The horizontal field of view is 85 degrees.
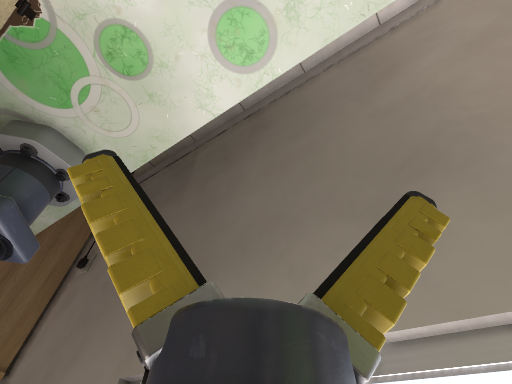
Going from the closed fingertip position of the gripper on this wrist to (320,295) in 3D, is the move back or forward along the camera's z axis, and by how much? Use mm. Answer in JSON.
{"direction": "back", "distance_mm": 44}

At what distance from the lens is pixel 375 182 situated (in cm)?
55.3

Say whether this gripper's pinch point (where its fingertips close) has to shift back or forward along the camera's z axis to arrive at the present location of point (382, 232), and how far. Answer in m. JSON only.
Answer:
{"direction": "back", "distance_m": 0.024}

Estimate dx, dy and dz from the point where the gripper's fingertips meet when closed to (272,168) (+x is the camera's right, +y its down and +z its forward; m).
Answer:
(0.045, -0.067, 0.686)

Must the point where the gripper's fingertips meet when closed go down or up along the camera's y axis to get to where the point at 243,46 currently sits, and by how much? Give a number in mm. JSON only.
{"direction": "up", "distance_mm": 193}

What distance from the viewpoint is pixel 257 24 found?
0.354m

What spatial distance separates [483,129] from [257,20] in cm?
43.4

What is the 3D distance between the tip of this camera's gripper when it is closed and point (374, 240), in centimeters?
5.0

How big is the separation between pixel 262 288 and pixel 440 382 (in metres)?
0.299

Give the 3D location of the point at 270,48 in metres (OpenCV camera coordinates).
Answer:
(0.019, -0.192, 0.372)

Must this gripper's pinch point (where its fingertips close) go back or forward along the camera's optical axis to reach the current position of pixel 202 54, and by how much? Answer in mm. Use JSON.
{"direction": "forward", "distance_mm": 260}

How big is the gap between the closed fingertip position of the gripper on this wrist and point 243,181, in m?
0.737

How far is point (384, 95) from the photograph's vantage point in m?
0.720

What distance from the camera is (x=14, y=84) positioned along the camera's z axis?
426 mm

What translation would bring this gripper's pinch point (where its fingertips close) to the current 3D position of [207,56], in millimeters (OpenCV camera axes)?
(-70, -185, 261)

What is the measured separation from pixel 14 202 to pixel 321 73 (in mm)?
982

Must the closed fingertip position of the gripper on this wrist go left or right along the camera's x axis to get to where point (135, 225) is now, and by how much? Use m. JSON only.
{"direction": "left", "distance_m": 0.040}

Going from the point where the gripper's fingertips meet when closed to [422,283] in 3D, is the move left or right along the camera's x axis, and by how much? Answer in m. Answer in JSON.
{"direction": "right", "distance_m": 0.230}

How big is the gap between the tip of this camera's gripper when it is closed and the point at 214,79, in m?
0.332

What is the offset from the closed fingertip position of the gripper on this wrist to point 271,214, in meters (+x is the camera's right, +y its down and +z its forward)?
(0.035, 0.057, 0.555)
